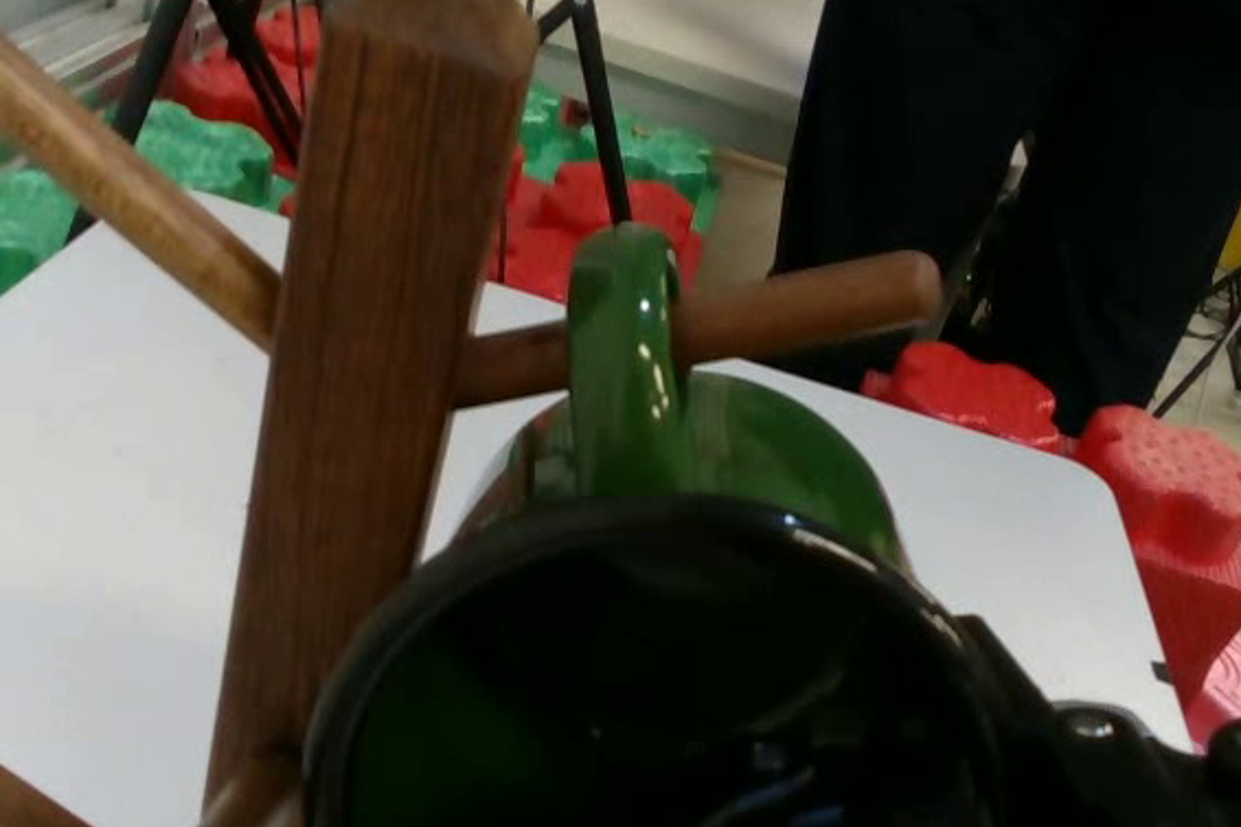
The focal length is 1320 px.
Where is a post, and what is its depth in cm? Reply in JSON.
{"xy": [430, 38], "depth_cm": 14.1}
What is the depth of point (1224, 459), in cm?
97.4
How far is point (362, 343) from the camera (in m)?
0.159
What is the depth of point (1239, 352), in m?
2.467
